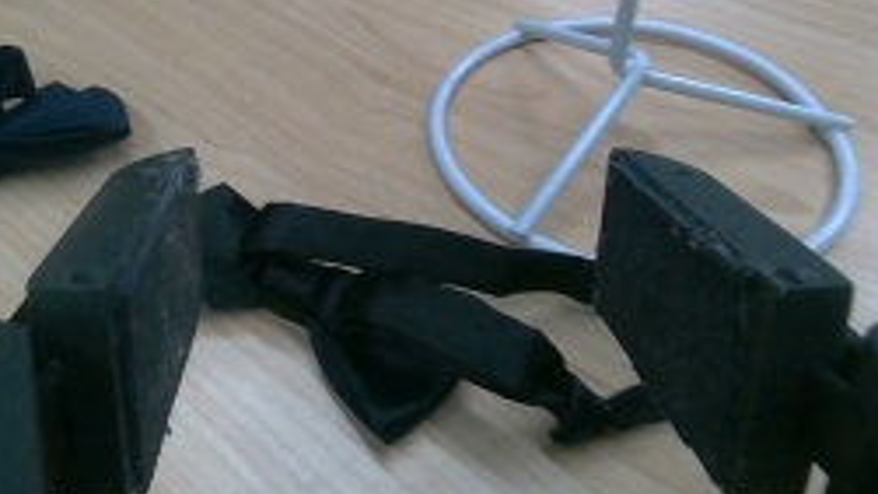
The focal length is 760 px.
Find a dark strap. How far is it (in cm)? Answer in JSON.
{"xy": [362, 278], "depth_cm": 19.5}
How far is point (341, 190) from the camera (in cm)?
24.7
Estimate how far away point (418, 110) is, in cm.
27.7
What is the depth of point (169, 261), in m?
0.084
